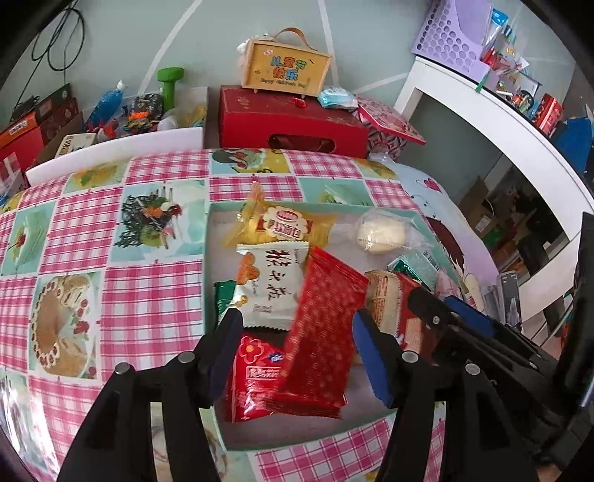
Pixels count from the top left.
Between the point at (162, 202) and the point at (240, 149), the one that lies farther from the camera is the point at (240, 149).
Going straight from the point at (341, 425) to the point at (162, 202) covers 30 centimetres.
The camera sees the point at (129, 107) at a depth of 37 centimetres.
